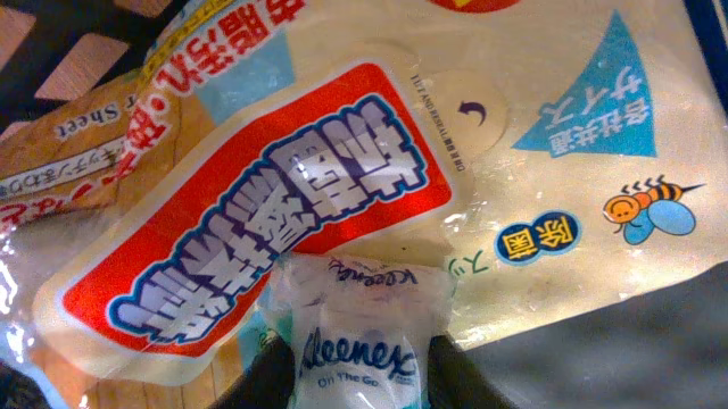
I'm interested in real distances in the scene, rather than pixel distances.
how far the spot at pixel <132, 390> from the spot at pixel <388, 336>
6.1cm
Tell me the distance from the viewpoint to the spot at pixel <388, 336>.
7.9cm
Depth of the spot at pixel <132, 390> from the viewer?
8.4cm
Looking at this photo, what's the depth of the spot at pixel <83, 373>?
7.6cm
Can you estimate how far the spot at pixel <328, 198> is from the spot at pixel <46, 349>?
6.5cm
